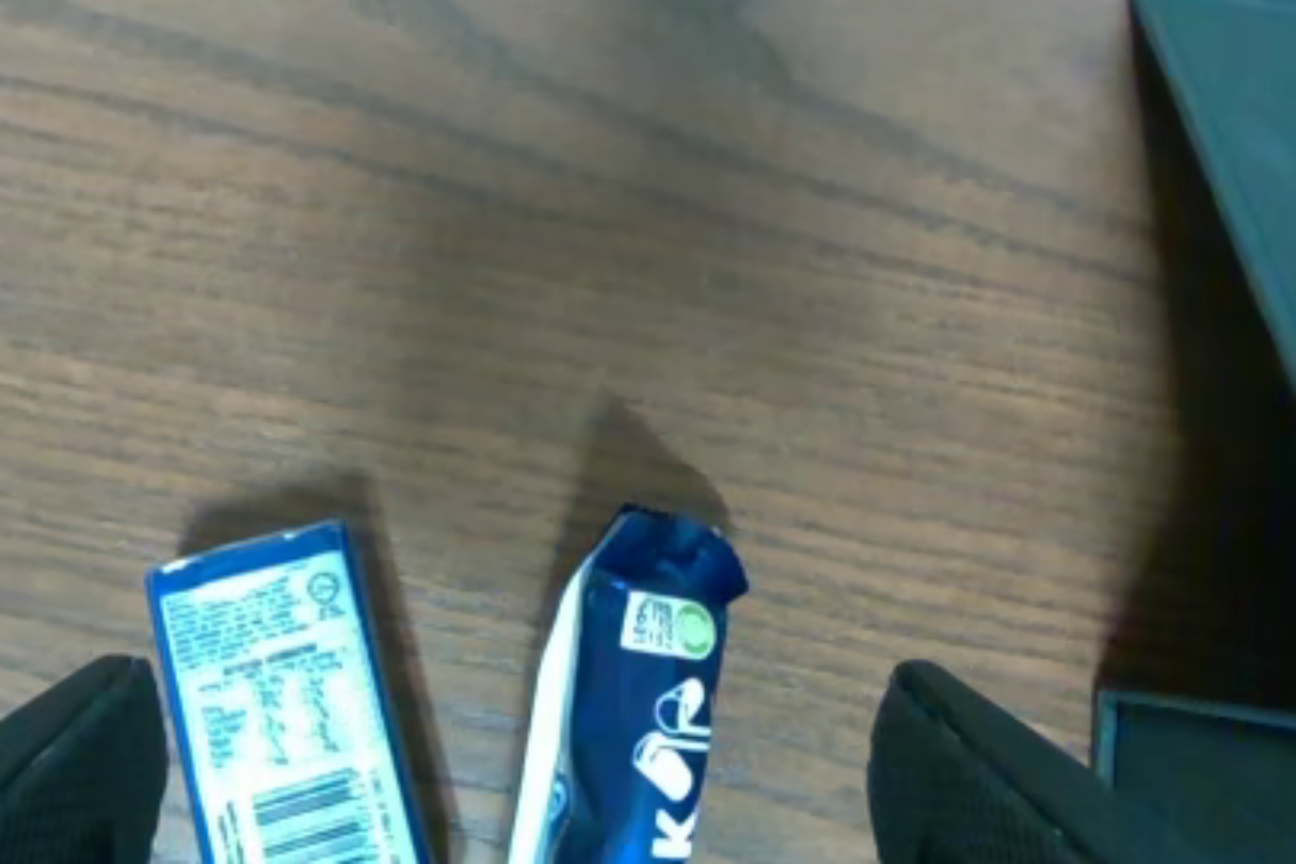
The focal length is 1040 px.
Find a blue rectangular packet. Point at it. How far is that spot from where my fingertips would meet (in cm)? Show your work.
Where the fingertips would meet: pixel (499, 715), depth ≈ 9.5 cm
Blue rectangular packet: pixel (641, 628), depth ≈ 18.9 cm
Ahead = object depth − fingertip depth = 18.9 − 9.5 = 9.4 cm
Right of the fingertips ≈ 2.5 cm
Down from the fingertips ≈ 1.7 cm
Straight-line distance = √(ahead² + right² + down²) = √(9.4² + 2.5² + 1.7²) = 9.9 cm
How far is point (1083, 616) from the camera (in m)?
0.22
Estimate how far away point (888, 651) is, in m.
0.21
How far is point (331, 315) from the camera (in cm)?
22.7
